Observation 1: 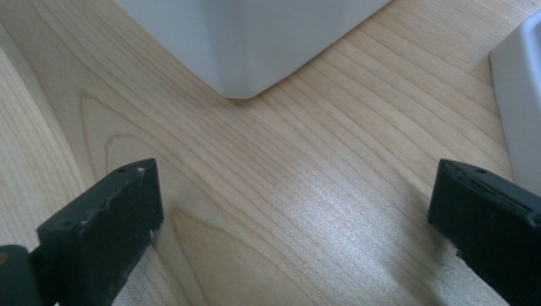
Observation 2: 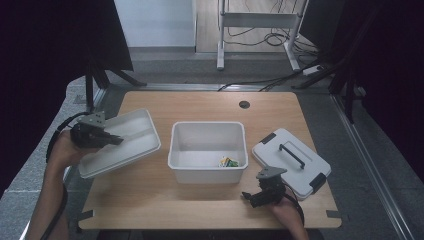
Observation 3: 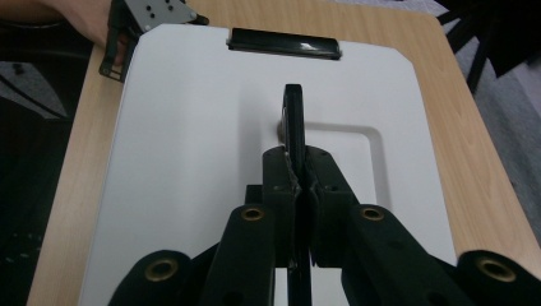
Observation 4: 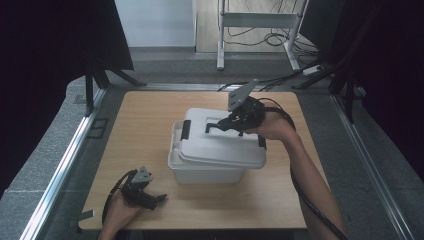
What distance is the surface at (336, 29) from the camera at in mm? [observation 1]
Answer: 119
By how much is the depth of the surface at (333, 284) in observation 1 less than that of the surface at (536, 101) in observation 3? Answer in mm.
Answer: 1329
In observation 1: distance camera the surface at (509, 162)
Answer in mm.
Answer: 105
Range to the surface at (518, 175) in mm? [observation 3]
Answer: 1222
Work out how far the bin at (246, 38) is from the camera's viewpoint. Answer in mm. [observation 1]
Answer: 83
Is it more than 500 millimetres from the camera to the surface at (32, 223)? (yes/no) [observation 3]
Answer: No
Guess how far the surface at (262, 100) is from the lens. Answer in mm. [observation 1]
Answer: 120
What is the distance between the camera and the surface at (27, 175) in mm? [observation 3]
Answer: 334
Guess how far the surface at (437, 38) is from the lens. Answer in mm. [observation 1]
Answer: 135
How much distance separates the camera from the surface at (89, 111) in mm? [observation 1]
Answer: 118
